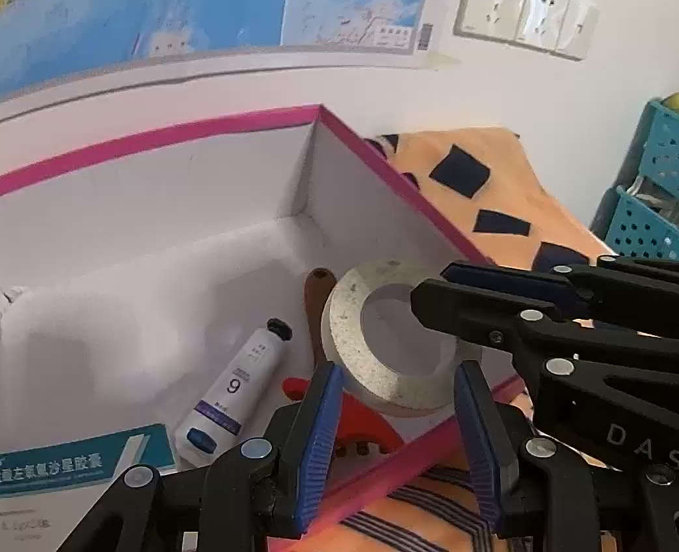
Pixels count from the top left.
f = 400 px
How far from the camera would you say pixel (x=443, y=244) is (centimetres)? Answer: 21.0cm
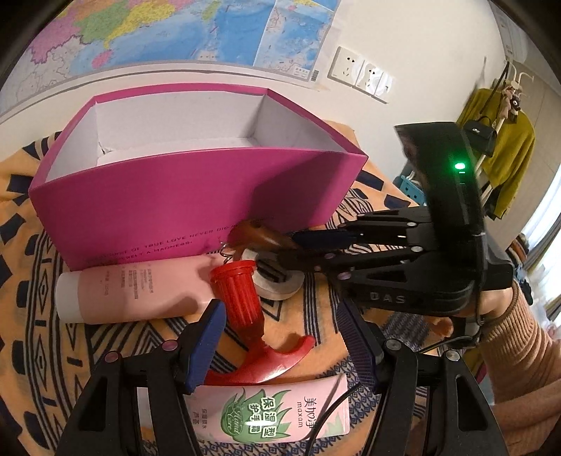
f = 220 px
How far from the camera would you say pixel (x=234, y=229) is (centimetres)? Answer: 18.0cm
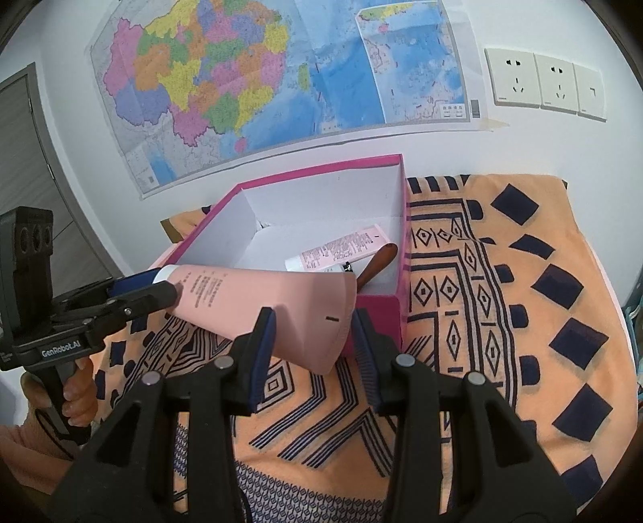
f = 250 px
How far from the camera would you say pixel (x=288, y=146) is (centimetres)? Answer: 40.5cm
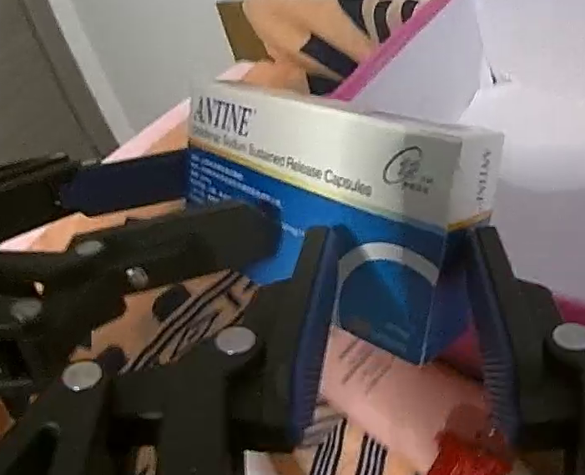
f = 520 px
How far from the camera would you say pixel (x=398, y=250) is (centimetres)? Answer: 12.1cm
